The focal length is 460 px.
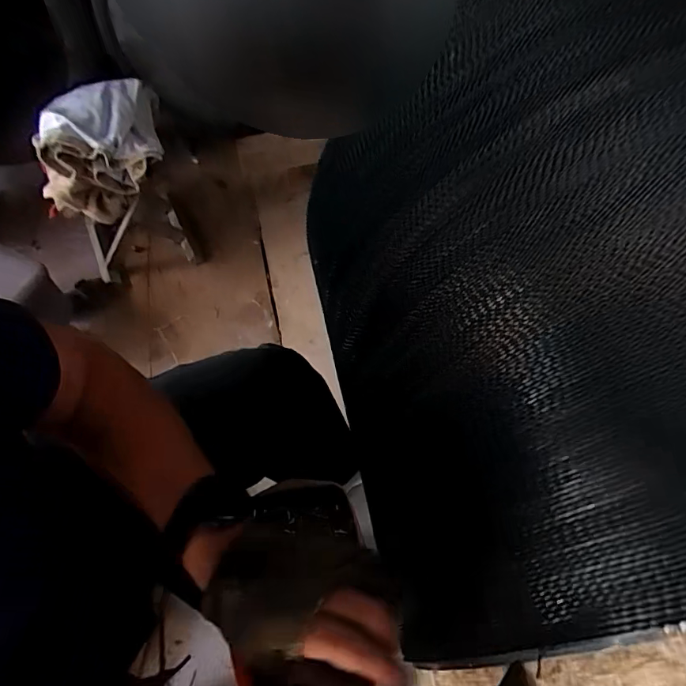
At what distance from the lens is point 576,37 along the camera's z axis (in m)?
0.389

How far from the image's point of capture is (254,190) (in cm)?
133.6

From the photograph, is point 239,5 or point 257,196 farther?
point 257,196

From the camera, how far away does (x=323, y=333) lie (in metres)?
1.111

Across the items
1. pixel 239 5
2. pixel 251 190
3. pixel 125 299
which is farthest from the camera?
pixel 251 190

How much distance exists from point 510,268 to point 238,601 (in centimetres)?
30.5

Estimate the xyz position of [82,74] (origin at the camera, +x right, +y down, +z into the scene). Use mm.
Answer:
(-625, -646, 1128)

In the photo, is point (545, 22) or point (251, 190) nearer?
point (545, 22)

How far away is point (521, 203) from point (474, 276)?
0.218 feet

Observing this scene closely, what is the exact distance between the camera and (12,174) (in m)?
1.335

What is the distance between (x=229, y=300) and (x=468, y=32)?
2.734 ft

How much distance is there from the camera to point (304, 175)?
126.2 centimetres

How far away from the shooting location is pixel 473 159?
398mm

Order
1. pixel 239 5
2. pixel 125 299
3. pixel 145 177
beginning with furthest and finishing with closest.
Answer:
pixel 125 299, pixel 145 177, pixel 239 5

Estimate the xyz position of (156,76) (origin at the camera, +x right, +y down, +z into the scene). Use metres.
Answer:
(-0.448, -0.641, 1.121)

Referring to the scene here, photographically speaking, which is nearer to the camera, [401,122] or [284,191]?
[401,122]

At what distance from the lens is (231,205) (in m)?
1.364

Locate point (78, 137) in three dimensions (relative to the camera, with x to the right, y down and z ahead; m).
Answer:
(-0.490, -0.381, 0.869)

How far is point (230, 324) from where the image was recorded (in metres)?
1.131

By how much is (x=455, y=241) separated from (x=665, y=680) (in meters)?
0.315

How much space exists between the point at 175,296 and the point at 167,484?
846mm

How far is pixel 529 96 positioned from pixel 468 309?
193mm

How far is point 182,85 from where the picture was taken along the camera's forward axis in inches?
43.96
